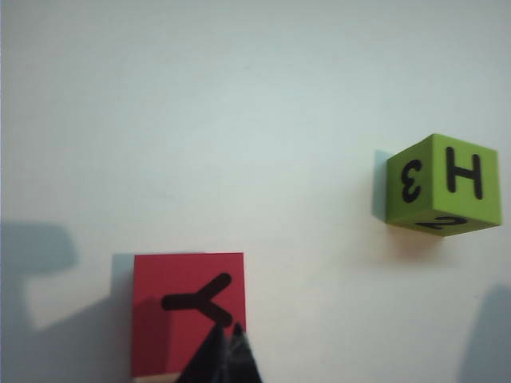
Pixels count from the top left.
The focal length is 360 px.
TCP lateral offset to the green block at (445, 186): right 5 inches
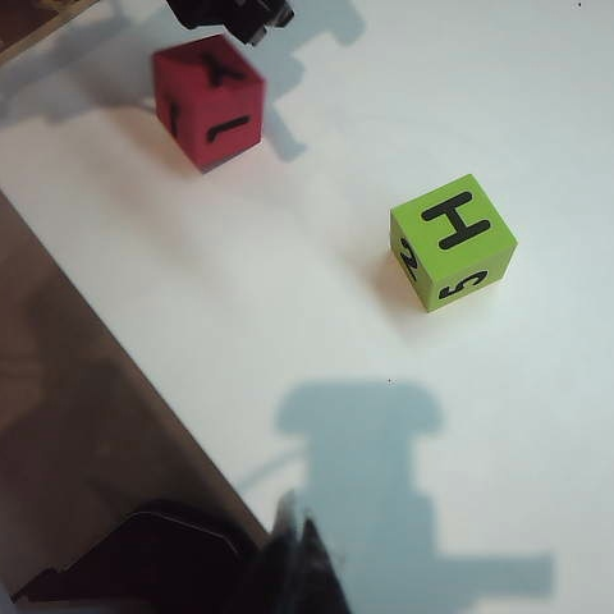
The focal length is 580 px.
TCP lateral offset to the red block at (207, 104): left 3 inches
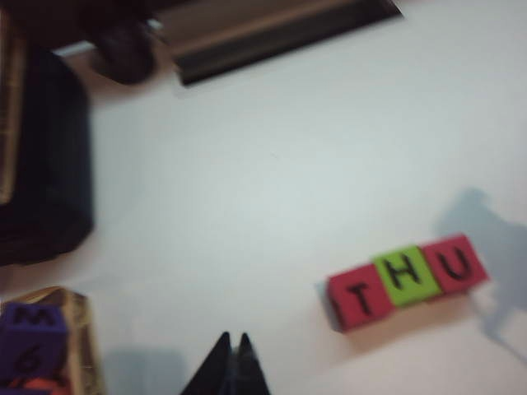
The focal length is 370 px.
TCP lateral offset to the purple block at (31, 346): left 8 inches
